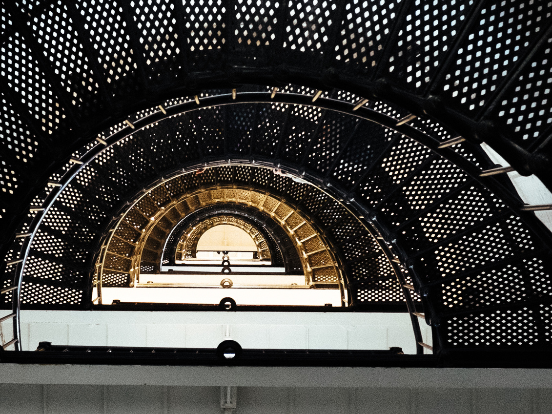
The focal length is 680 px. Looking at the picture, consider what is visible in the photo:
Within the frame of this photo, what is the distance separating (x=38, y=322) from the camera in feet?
17.2

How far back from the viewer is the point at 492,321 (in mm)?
4733

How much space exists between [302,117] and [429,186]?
144 centimetres

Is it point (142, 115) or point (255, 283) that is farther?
point (255, 283)

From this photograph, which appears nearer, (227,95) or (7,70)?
(7,70)

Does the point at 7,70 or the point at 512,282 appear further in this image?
the point at 512,282

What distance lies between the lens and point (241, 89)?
14.2ft

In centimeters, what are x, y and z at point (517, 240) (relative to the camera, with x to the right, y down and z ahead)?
(158, 21, 466)

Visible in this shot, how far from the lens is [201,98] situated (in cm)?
423

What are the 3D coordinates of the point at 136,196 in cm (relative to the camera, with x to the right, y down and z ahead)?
(-165, -12, 791)

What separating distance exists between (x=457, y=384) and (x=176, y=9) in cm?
275

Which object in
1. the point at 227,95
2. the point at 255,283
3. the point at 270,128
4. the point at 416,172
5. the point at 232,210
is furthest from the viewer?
the point at 232,210

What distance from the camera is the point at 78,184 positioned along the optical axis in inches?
278

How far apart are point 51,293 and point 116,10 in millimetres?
4916

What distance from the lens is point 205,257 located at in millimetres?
22099

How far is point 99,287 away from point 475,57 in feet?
20.3

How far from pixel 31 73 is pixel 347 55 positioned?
1.73 meters

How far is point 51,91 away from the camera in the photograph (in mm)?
3608

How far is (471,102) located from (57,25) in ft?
7.02

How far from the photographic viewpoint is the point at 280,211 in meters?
13.2

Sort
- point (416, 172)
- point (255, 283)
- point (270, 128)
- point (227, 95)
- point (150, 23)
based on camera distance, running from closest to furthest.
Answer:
1. point (150, 23)
2. point (227, 95)
3. point (416, 172)
4. point (270, 128)
5. point (255, 283)

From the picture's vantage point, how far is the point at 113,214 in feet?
26.0

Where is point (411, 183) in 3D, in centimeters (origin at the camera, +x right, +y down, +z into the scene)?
(100, -18, 516)
